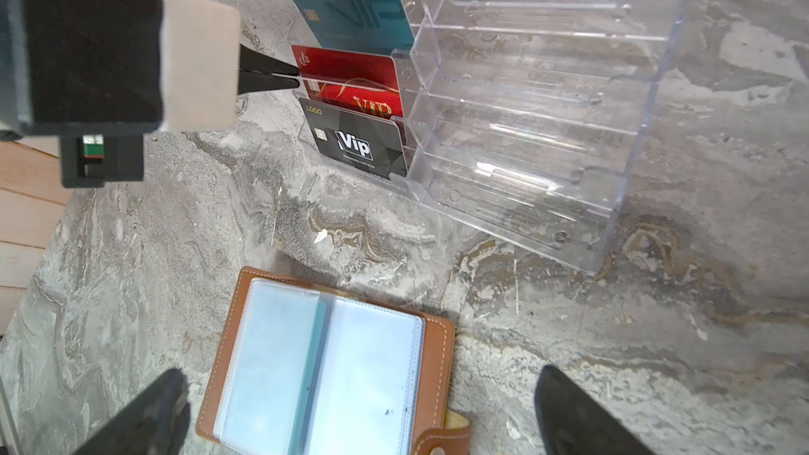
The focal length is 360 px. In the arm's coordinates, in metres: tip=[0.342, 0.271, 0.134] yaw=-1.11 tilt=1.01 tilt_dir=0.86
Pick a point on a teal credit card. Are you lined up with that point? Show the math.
Teal credit card: pixel (349, 5)
Going straight down, the gripper lands at: (478, 371)
Gap right in the image ≈ -0.026 m
Gap up in the image ≈ 0.180 m
Image right, in the arm's axes = (cos(yaw), sin(yaw)) = (cos(-1.11), sin(-1.11)) = (0.445, -0.896)
Image up, in the arm's axes = (-sin(yaw), cos(yaw)) = (0.896, 0.445)
Move = gap right · image right + gap up · image up = -0.026 · (0.445, -0.896) + 0.180 · (0.896, 0.445) = (0.150, 0.103) m
Target = tip + move = (0.342, 0.271) + (0.150, 0.103) = (0.492, 0.374) m
Length of the move = √(0.150² + 0.103²) = 0.182 m
Lined up (within 0.02 m)? 0.182 ≥ 0.02, so no
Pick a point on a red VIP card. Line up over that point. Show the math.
Red VIP card: pixel (360, 76)
Going straight down, the gripper lands at: (478, 371)
Gap right in the image ≈ -0.032 m
Gap up in the image ≈ 0.150 m
Image right, in the arm's axes = (cos(yaw), sin(yaw)) = (cos(-1.11), sin(-1.11)) = (0.445, -0.896)
Image up, in the arm's axes = (-sin(yaw), cos(yaw)) = (0.896, 0.445)
Move = gap right · image right + gap up · image up = -0.032 · (0.445, -0.896) + 0.150 · (0.896, 0.445) = (0.120, 0.095) m
Target = tip + move = (0.342, 0.271) + (0.120, 0.095) = (0.462, 0.366) m
Length of the move = √(0.120² + 0.095²) = 0.153 m
Lined up before the move (within 0.02 m)? 0.153 ≥ 0.02, so no
